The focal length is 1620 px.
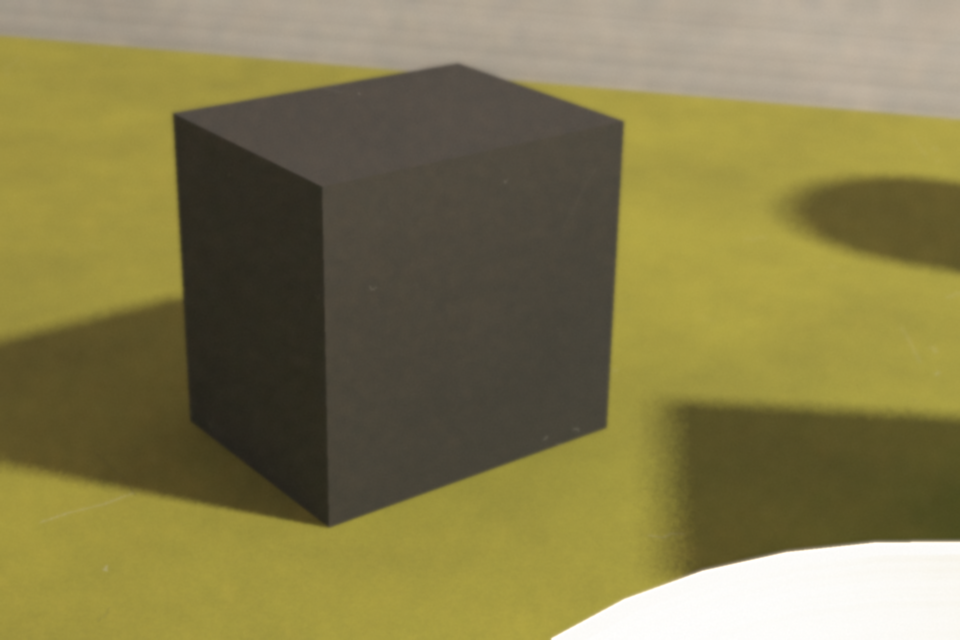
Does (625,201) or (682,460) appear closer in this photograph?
(682,460)

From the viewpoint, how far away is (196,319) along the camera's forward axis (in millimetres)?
314

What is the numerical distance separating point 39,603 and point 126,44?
0.610 m

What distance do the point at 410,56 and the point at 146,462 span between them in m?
0.513

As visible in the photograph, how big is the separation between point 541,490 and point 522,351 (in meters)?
0.026

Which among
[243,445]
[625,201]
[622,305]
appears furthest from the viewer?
[625,201]

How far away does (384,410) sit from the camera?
0.289m

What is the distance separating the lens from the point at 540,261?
30.1 cm

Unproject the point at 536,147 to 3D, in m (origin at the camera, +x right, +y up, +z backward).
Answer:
(0.010, 0.031, -0.291)

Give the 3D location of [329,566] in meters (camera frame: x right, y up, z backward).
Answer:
(-0.026, -0.042, -0.279)

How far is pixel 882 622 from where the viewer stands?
0.217m

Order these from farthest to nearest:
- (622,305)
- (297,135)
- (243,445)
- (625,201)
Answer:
(625,201) > (622,305) > (243,445) > (297,135)

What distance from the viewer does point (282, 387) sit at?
0.959 feet

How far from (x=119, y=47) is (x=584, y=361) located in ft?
1.129

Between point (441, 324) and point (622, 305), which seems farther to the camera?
point (622, 305)

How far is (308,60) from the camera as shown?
0.814 metres

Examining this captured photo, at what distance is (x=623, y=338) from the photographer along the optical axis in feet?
1.212

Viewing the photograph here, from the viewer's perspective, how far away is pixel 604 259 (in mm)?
312

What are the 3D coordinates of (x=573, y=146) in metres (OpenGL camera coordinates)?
(0.017, 0.032, -0.297)

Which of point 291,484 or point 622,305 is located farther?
point 622,305

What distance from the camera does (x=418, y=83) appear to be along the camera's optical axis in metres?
0.324

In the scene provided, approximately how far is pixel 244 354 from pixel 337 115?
0.048 m
